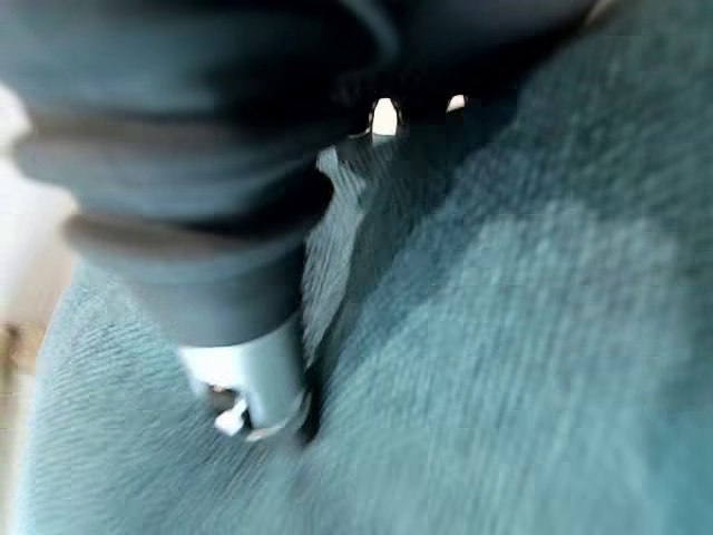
In this image, which is closer: the point at column 56, row 31 or the point at column 233, row 297? point at column 56, row 31
In this image, which is closer: the point at column 653, row 362 or the point at column 199, row 341? point at column 653, row 362
is the point at column 526, row 347 closer than 3.9 centimeters to the camera
Reply YES or NO. NO
Estimate the distance between the camera and the point at column 217, row 224. Measure in cm. Number only. 6.2
Need depth of the point at column 293, row 263 from the camera. Measure in cm. Number only. 7.4
